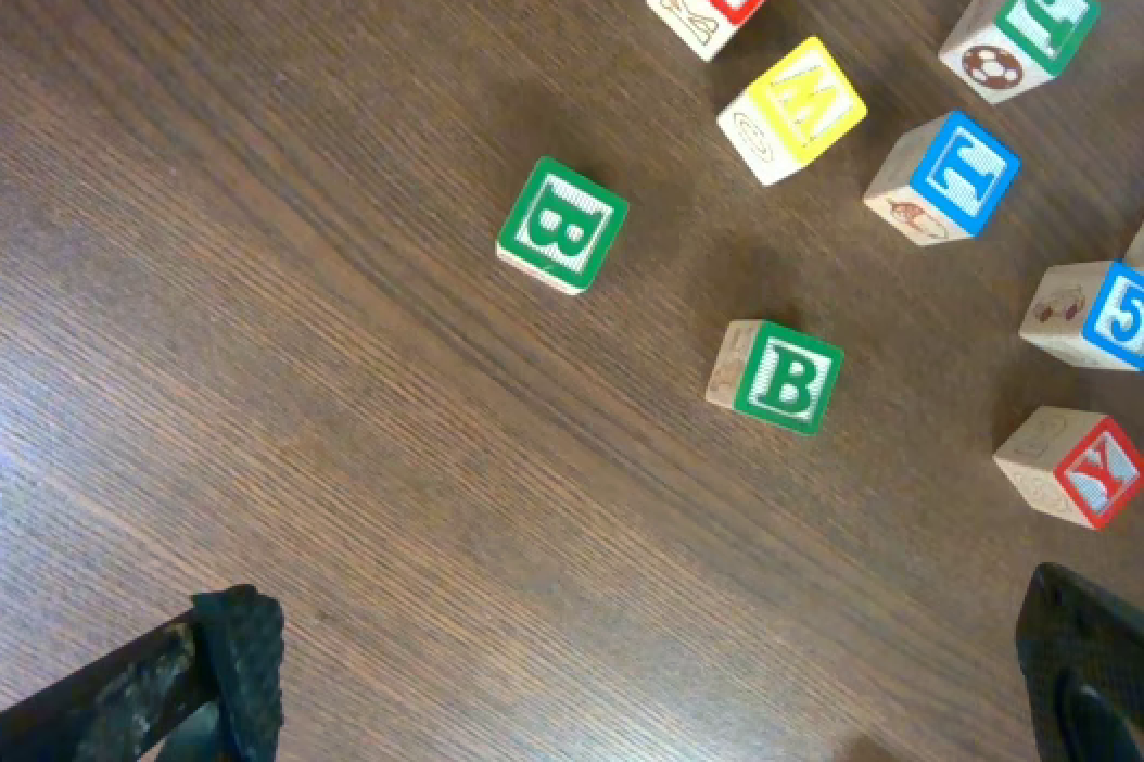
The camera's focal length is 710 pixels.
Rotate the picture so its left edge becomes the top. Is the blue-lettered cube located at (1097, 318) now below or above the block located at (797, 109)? below
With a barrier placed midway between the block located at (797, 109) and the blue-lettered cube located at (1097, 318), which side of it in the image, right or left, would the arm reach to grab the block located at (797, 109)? left
